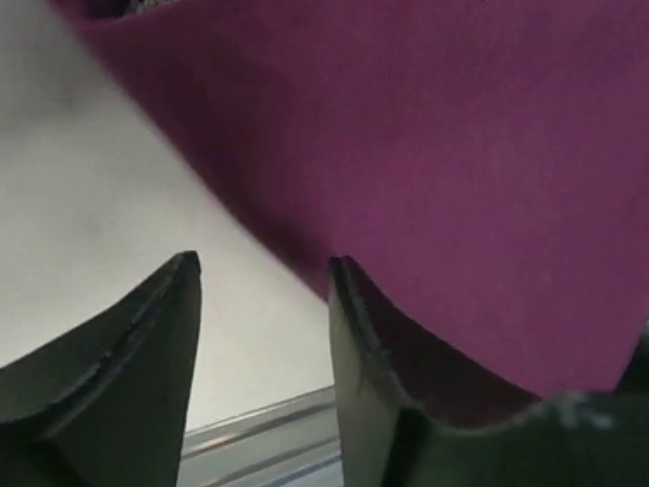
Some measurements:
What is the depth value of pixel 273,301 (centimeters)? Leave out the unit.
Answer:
27.2
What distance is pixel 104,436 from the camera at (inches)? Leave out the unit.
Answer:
3.1
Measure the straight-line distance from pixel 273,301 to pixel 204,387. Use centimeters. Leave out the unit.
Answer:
4.5
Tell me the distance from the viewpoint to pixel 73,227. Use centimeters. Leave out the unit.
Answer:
19.4
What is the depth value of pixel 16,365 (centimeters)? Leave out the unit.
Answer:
8.5
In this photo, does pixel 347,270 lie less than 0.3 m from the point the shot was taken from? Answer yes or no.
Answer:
Yes
